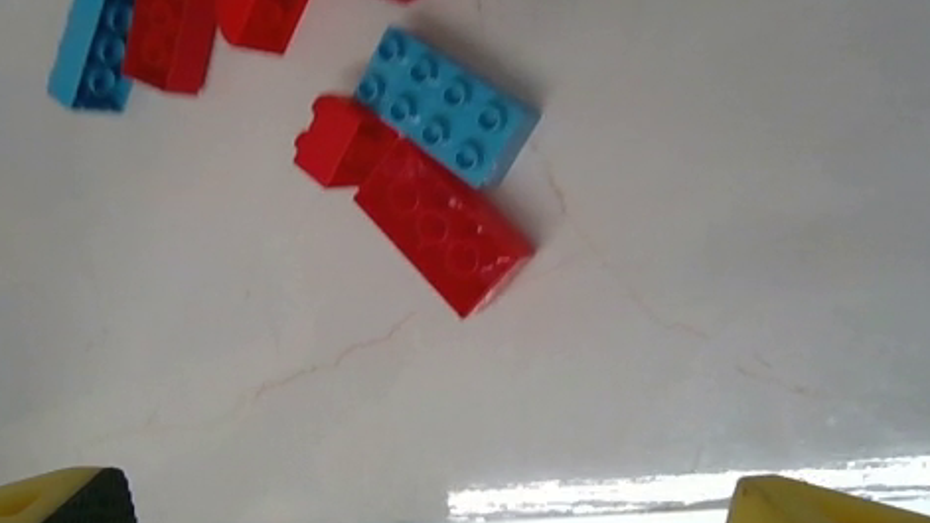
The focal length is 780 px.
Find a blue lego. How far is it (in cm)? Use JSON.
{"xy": [466, 123], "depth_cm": 27.4}
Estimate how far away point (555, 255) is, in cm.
28.2
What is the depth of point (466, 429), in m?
0.307
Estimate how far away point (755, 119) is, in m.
0.245
